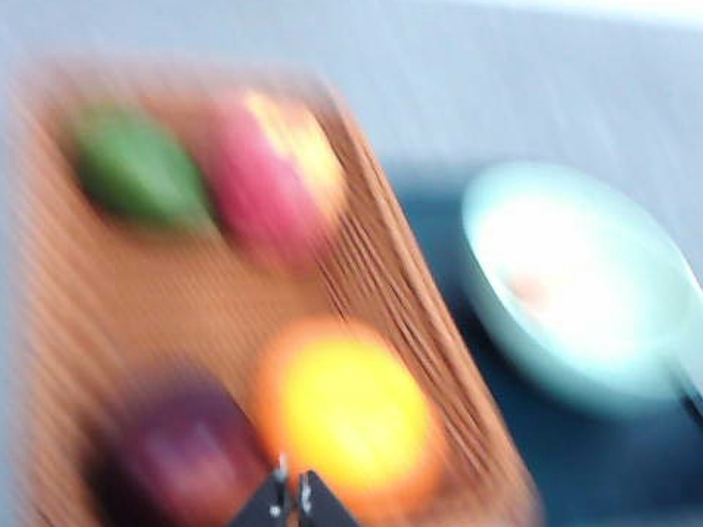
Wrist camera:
[request] In the camera view, does sliding the green lime-like fruit at (x=137, y=174) toward the orange at (x=341, y=407) mean moving it left or right?
[reply] right
[request] Which is safer from a crop that removes the bottom part of the photo, the green lime-like fruit at (x=137, y=174) or the orange at (x=341, y=407)?
[reply] the green lime-like fruit
[request] If a zoomed-in crop is centered on the orange at (x=341, y=407) and I want it on the green lime-like fruit at (x=137, y=174) instead, which way do I slide the crop, right or left?
[reply] left
